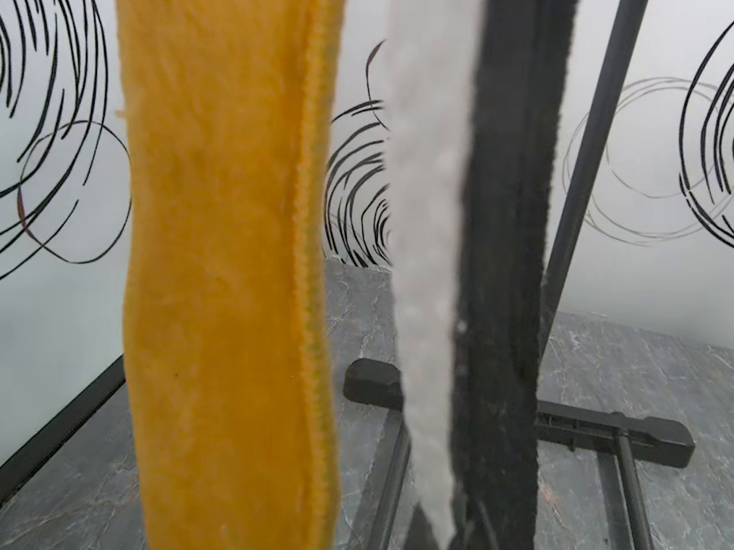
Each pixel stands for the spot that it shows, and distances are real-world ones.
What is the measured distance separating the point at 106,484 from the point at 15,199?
0.209 m

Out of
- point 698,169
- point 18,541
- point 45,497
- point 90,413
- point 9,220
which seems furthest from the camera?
point 698,169

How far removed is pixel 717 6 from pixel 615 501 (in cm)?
45.8

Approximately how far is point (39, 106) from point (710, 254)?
2.278 ft

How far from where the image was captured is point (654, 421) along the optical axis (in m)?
0.406

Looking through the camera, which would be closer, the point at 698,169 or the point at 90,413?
the point at 90,413

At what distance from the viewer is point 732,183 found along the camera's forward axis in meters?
0.498

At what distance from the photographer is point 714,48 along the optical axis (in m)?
0.444

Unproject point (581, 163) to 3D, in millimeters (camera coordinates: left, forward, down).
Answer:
(-146, 307, -71)

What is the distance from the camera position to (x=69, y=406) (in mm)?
455

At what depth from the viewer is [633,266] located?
579 millimetres

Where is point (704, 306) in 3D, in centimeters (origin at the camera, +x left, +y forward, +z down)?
(-44.4, 57.5, 4.0)

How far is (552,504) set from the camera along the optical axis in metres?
0.372

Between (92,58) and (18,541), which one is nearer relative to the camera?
(18,541)

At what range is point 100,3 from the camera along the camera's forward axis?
1.446 feet

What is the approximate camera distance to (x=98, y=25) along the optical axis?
0.445 meters

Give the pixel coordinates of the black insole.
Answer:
(508, 183)

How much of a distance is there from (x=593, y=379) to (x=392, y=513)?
0.829 feet
